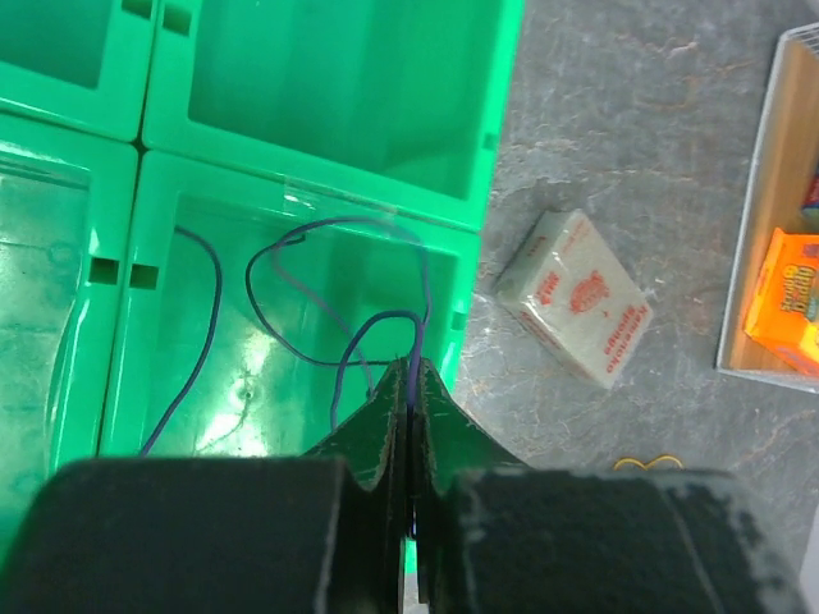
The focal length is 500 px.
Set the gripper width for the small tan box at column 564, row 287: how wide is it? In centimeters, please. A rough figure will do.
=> around 7 centimetres
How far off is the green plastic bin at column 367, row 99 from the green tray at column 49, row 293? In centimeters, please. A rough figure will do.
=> around 16 centimetres
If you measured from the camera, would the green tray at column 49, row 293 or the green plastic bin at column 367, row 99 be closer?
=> the green tray
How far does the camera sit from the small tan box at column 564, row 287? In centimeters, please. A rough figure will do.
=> around 30 centimetres
